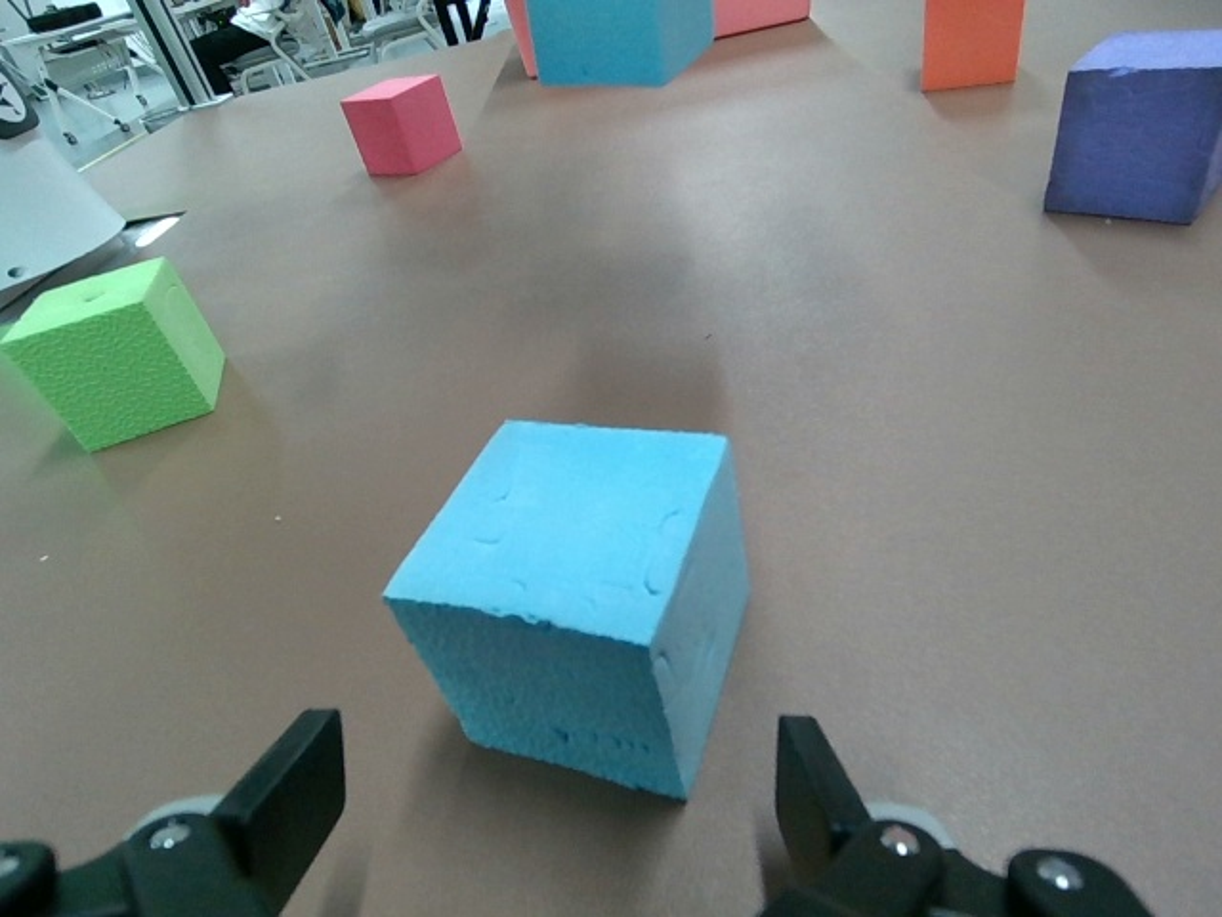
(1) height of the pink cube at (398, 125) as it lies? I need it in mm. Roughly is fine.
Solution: 58 millimetres
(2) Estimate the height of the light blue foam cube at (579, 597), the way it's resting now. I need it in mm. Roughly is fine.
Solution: 60 millimetres
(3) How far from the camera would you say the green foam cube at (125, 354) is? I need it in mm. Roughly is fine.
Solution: 324 millimetres
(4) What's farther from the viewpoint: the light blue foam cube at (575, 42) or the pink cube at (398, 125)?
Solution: the pink cube
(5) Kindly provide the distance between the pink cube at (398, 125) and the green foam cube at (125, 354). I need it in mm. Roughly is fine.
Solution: 334 millimetres
